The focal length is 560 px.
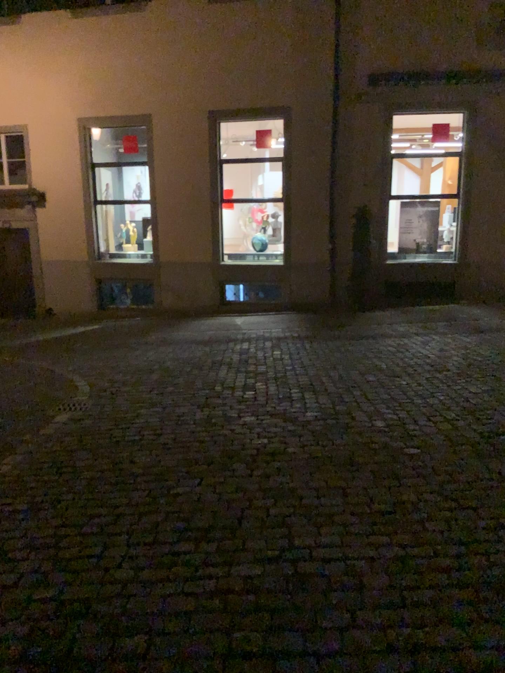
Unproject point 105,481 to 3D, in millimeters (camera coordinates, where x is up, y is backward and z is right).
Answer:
(-1050, -3889, -1010)

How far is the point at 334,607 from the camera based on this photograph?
239 centimetres

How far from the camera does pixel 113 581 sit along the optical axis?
2.67 m

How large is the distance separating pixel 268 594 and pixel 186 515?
941 millimetres

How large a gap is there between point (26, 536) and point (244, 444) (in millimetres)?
1806

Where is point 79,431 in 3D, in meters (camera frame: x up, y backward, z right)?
(-0.90, -4.98, -1.53)

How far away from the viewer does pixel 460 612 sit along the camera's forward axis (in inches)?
90.9

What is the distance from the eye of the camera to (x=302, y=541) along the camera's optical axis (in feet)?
9.63

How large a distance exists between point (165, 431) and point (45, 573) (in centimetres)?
216

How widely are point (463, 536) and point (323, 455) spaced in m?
1.38

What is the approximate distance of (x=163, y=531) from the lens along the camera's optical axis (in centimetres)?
314

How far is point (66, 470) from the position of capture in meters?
4.12

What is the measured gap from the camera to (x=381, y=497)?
341 centimetres

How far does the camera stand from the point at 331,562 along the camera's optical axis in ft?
8.95

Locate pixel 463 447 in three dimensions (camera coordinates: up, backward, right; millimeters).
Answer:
(-860, -4109, 1543)

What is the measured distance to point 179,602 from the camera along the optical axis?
8.16 ft
